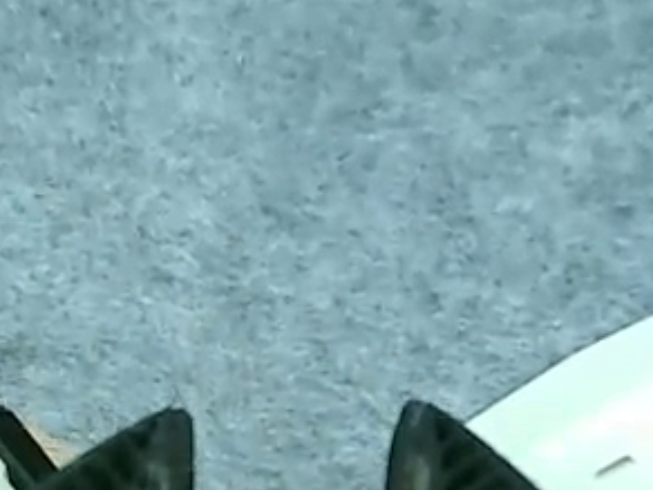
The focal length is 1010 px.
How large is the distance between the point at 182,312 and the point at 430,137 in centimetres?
5.6

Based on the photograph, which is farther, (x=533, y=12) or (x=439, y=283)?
(x=439, y=283)

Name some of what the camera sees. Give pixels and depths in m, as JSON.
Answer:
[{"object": "outlet block", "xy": [645, 444], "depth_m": 0.149}]

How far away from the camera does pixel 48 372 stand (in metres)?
0.189

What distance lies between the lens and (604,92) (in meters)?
0.141

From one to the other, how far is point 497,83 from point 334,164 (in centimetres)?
2.7

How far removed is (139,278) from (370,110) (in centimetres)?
5.3

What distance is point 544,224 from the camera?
0.504 ft

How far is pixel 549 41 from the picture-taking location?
0.457 ft

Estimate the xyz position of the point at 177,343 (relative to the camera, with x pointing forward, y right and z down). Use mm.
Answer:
(180, -27, 18)

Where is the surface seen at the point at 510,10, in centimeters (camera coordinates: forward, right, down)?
(13.8, 2.5, -3.2)

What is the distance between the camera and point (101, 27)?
15.0cm

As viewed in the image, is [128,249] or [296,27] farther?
[128,249]

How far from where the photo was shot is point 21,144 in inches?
6.43

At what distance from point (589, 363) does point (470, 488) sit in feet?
0.176

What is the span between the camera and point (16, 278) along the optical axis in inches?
7.03

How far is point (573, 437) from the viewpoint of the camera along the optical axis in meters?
0.151
